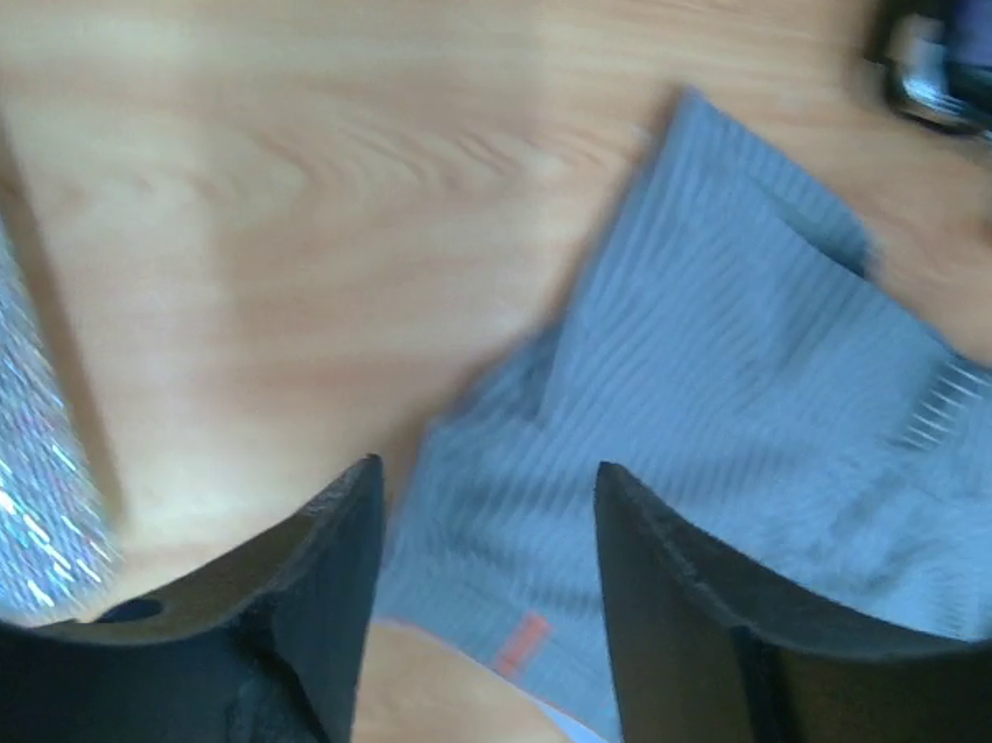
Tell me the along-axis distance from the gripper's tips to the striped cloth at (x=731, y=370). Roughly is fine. roughly 116 mm
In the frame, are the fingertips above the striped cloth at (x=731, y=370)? no
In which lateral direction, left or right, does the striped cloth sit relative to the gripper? right
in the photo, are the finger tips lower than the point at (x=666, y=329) yes
